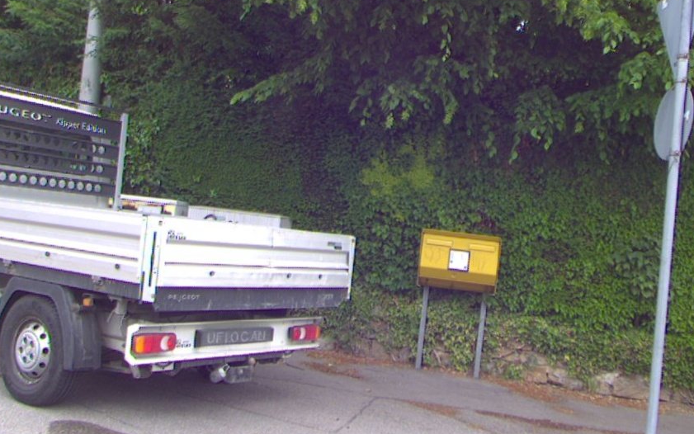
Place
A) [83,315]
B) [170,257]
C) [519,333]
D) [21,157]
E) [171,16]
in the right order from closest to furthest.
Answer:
[170,257], [83,315], [21,157], [519,333], [171,16]

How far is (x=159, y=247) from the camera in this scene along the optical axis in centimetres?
481

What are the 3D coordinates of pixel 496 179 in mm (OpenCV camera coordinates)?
(1650, -398, 8912)

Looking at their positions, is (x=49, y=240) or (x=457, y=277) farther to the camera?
(x=457, y=277)

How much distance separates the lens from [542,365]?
29.4ft

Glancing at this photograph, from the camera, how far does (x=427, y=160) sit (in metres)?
8.99

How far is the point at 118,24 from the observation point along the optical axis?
10411mm

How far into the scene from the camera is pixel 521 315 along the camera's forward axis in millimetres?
8947

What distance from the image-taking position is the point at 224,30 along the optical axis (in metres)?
8.69

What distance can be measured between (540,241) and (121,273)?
5.23 meters

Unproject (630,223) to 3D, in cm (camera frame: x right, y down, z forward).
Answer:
(309, 7, 873)

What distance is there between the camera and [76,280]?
5.36m

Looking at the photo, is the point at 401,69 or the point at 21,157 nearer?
the point at 21,157

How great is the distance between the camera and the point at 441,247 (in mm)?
8631

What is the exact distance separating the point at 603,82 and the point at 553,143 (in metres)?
0.82

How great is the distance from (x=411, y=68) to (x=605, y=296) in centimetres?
319

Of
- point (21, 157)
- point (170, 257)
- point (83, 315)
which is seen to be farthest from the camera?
point (21, 157)

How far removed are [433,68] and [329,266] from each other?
8.21 ft

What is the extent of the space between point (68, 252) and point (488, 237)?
457 centimetres

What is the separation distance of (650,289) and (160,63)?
20.1ft

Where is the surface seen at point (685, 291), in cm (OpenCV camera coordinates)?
(364, 78, 861)

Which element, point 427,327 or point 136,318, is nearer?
point 136,318

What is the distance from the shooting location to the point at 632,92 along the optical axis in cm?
787
